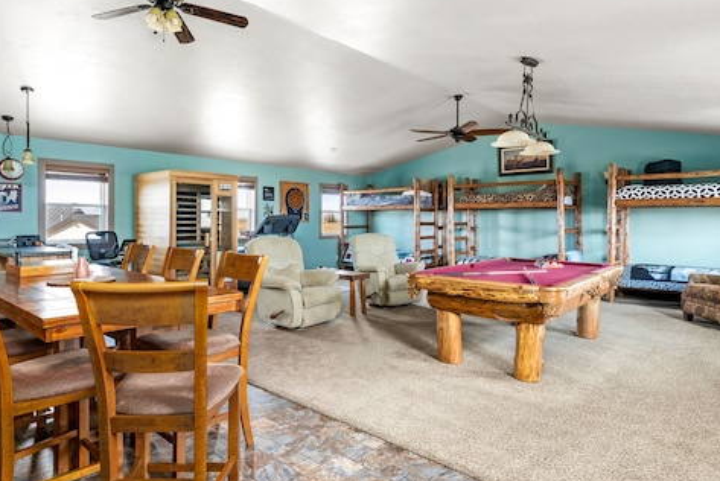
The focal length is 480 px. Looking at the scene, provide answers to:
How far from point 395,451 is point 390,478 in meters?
0.28

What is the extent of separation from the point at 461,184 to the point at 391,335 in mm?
4617

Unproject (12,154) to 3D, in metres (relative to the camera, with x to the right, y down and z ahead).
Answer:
(-4.30, -1.06, 5.70)

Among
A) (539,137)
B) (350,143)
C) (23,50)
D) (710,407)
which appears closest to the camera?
(710,407)

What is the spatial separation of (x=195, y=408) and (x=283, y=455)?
1011mm

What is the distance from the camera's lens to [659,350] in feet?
14.6

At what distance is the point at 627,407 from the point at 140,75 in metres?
4.91

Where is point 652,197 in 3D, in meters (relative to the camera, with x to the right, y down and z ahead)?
(4.00, -0.59, 6.82)

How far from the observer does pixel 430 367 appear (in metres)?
3.86

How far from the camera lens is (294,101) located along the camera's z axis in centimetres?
584

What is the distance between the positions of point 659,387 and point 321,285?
341 cm

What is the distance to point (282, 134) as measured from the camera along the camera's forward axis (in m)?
7.13

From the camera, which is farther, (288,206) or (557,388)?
(288,206)

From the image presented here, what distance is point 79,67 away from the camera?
425 centimetres

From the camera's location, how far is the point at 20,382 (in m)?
1.77

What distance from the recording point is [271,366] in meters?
3.83

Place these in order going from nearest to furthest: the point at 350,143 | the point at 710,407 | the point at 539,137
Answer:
the point at 710,407, the point at 539,137, the point at 350,143

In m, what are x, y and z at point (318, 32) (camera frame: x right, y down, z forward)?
(-0.34, -1.70, 3.90)

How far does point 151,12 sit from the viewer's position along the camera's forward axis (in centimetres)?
255

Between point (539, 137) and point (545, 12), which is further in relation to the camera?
point (539, 137)

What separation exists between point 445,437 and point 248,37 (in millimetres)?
3454

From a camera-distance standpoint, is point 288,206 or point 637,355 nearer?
point 637,355

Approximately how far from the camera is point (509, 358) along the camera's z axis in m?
4.14
